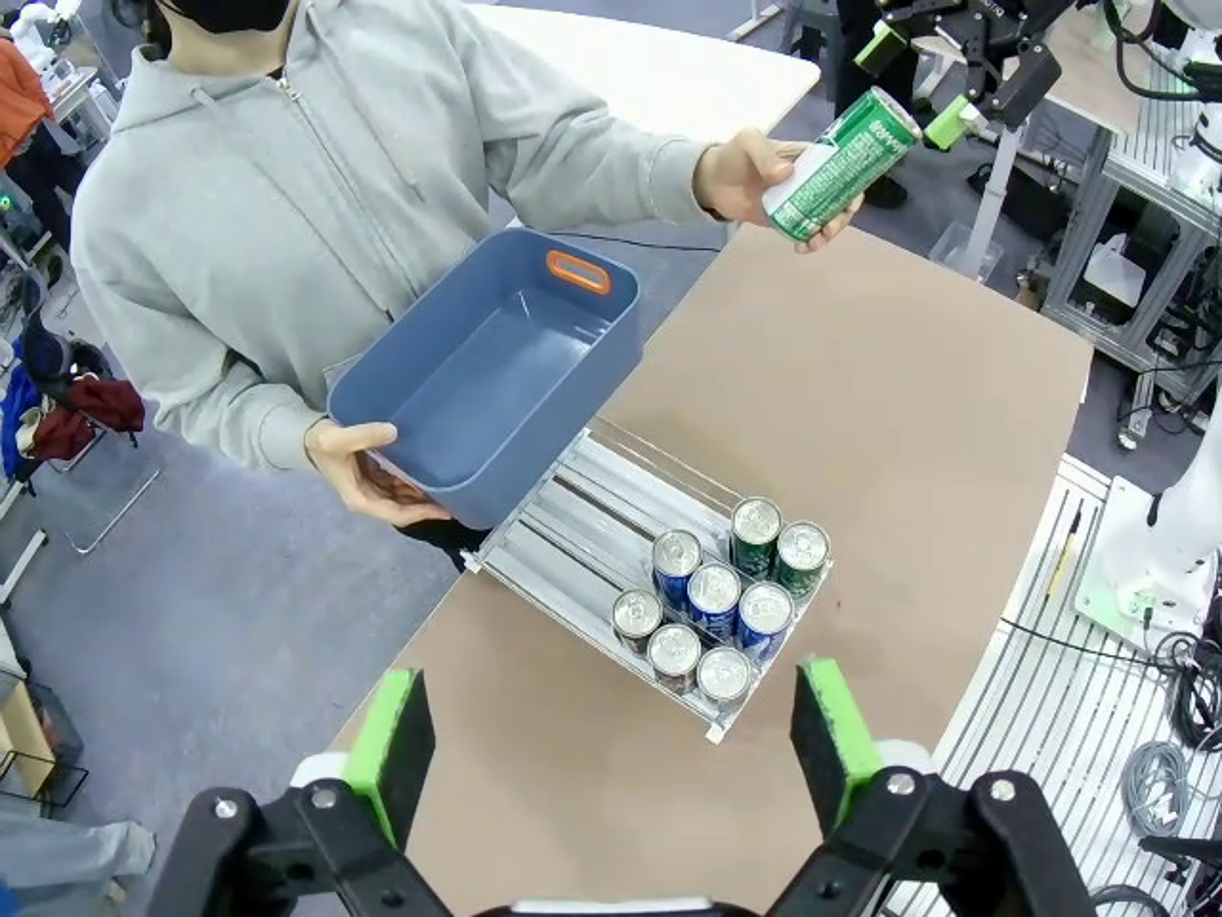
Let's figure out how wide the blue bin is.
about 28.9 centimeters
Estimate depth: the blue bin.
about 71.1 centimeters
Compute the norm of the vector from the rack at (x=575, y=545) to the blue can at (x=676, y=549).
about 19.6 centimeters
